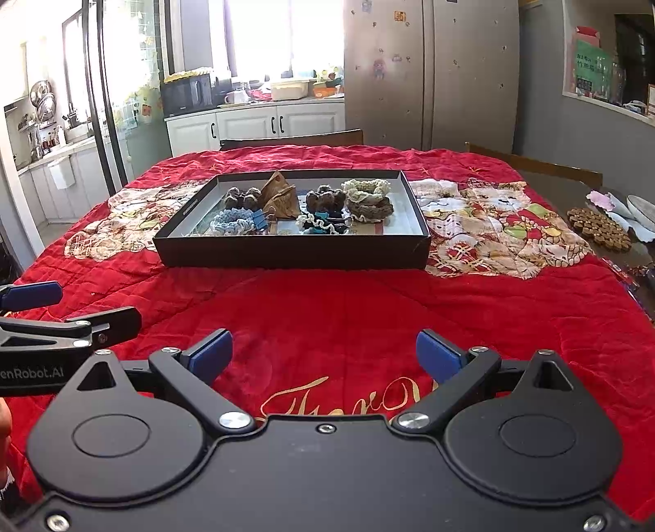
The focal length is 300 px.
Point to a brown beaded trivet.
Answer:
(597,227)

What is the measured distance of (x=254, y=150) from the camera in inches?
29.19

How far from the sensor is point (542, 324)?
23.7cm

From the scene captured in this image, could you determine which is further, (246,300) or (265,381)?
(246,300)

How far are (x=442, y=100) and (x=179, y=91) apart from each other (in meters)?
1.772

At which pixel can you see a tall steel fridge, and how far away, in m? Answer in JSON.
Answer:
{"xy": [430, 73], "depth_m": 1.223}

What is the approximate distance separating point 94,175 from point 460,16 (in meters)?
2.874

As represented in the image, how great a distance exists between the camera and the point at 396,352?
0.231 meters

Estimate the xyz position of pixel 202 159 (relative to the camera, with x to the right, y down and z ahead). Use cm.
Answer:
(-32.1, -25.5, 71.6)

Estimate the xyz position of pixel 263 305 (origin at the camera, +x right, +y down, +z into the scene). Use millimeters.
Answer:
(-60, 45, 285)

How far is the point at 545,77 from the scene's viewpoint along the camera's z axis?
37.68 inches

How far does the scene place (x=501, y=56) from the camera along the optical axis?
1.079 m

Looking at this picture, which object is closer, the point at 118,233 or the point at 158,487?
the point at 158,487

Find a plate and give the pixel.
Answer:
[643, 208]

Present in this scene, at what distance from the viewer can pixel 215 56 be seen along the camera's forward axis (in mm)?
1929

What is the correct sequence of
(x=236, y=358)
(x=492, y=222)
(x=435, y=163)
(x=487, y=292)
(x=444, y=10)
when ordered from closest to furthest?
(x=236, y=358)
(x=487, y=292)
(x=492, y=222)
(x=435, y=163)
(x=444, y=10)

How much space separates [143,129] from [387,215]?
2.214 meters

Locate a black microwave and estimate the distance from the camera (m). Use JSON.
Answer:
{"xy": [186, 94], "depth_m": 1.797}

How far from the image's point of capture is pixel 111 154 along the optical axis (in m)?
1.590

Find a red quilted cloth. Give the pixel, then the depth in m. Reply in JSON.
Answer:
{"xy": [368, 310], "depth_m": 0.273}

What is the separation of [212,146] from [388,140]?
1262mm

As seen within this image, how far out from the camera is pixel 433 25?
3.524 ft
